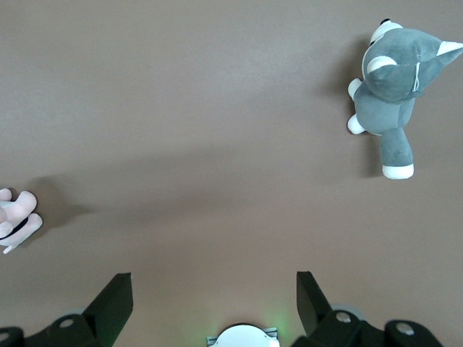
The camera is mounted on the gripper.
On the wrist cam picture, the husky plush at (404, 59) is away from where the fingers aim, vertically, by 0.203 m up.
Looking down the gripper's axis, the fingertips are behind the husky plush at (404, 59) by 0.278 m.
